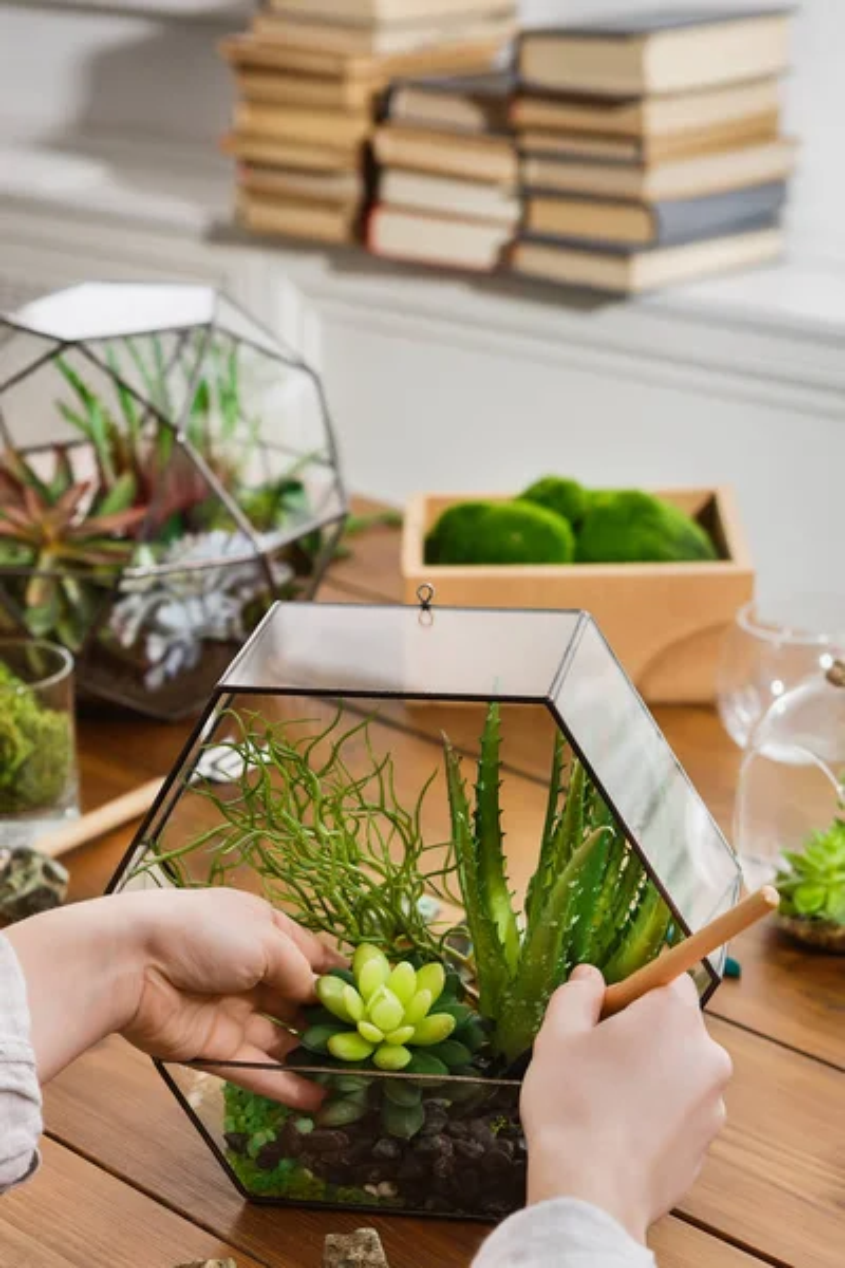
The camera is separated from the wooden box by 1.63 meters.
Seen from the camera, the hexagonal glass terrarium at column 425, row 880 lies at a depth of 1.18 meters.
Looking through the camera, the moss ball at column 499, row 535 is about 1.66 meters away.
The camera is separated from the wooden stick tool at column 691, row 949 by 1.06 meters.
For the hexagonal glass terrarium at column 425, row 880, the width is 0.26 meters.
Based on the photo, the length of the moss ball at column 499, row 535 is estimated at 0.09 meters.
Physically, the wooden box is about 0.20 meters in length.
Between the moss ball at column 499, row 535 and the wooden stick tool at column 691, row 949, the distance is 0.63 meters.
